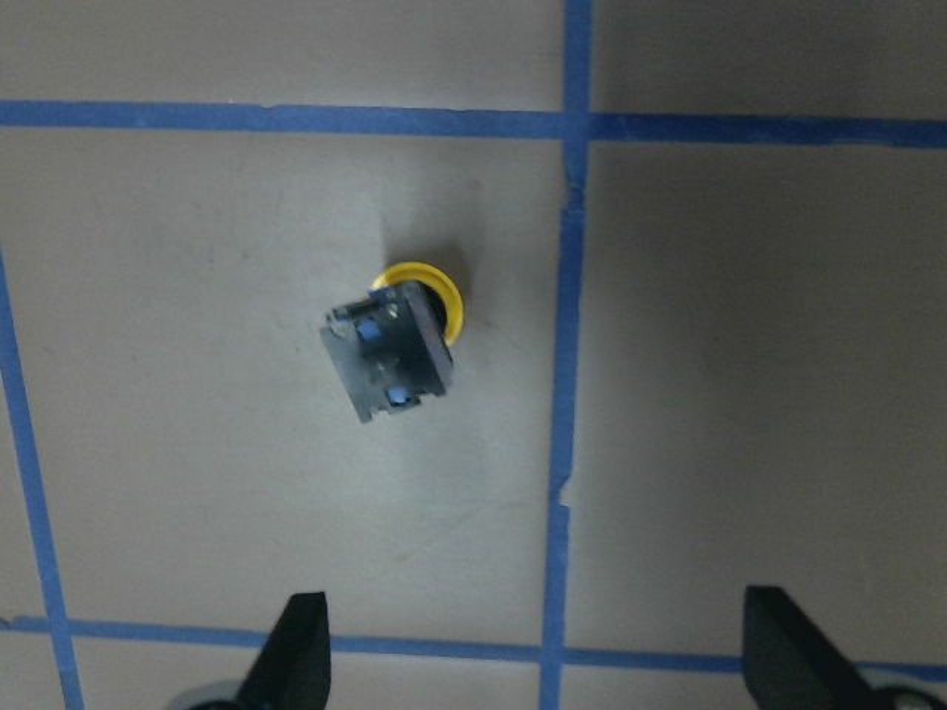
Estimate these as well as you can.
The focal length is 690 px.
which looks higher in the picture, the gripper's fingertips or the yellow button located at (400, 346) The yellow button located at (400, 346)
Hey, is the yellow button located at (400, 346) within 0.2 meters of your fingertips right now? Yes
